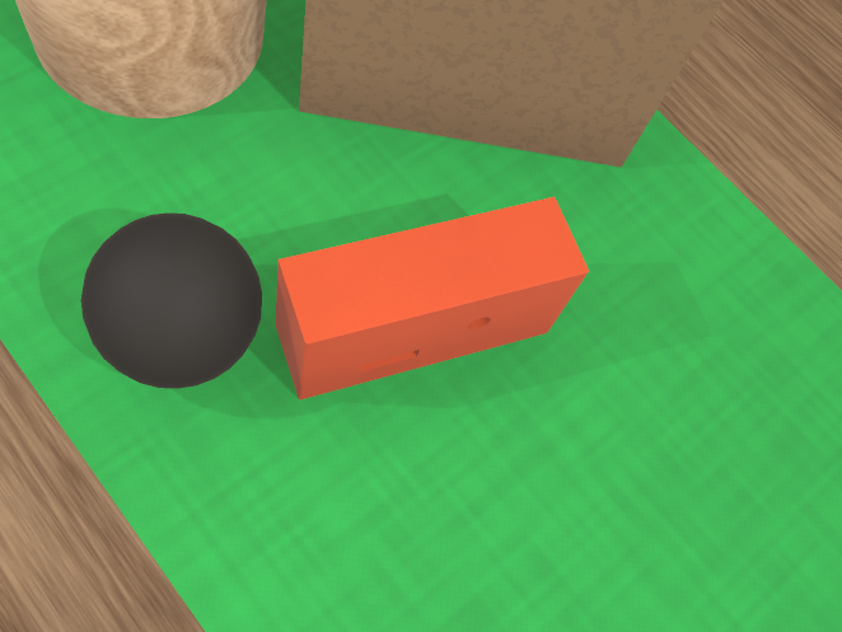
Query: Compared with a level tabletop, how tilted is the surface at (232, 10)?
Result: 88°
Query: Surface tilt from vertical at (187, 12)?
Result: 1°
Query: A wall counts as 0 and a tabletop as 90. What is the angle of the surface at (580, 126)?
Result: 0°
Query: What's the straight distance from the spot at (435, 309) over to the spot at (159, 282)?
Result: 8.0 cm
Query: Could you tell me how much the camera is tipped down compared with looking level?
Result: 63°
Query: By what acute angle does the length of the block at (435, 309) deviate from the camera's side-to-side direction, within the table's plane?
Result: 20°
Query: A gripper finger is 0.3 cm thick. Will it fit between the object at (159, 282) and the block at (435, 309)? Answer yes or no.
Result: yes
